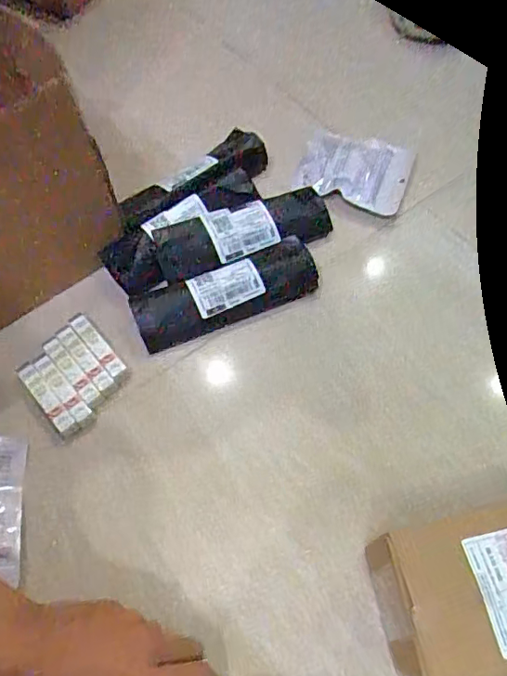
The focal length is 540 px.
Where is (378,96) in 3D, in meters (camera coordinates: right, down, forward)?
(0.158, -0.305, 0.678)

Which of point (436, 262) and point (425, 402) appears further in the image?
point (436, 262)

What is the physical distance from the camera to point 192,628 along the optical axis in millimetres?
447

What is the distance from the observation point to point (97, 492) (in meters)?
0.513

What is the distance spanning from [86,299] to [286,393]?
259mm

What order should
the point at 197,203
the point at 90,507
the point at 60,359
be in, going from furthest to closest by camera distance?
the point at 197,203, the point at 60,359, the point at 90,507

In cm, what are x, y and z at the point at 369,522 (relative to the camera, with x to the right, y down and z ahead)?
(10.6, 17.0, 49.4)

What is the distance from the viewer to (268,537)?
0.490 meters

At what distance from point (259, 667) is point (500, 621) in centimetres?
19.3

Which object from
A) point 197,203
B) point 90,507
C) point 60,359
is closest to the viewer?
point 90,507

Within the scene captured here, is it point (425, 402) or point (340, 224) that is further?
point (340, 224)

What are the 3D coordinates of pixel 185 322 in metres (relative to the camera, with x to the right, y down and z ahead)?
(-0.075, -0.017, 0.590)

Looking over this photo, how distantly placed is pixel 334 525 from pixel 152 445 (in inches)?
7.54

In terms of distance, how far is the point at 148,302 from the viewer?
23.24 inches

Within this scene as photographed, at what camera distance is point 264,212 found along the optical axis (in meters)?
0.612

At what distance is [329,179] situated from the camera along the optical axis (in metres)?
0.654

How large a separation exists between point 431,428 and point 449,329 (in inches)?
4.45

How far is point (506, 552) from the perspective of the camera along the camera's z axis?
0.369 metres

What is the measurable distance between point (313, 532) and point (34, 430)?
11.52 inches

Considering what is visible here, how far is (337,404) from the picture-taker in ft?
1.823

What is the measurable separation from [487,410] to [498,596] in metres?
0.214

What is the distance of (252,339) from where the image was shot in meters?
0.584
